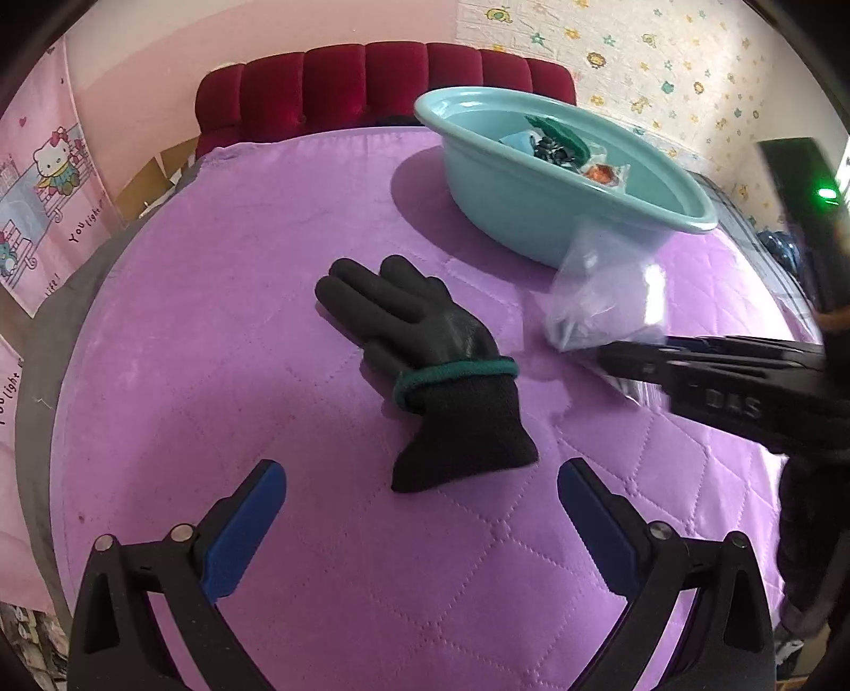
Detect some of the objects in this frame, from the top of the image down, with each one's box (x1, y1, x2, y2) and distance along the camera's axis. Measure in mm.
1. light blue plastic basin: [415, 87, 718, 267], 172 mm
2. black glove: [316, 256, 538, 493], 130 mm

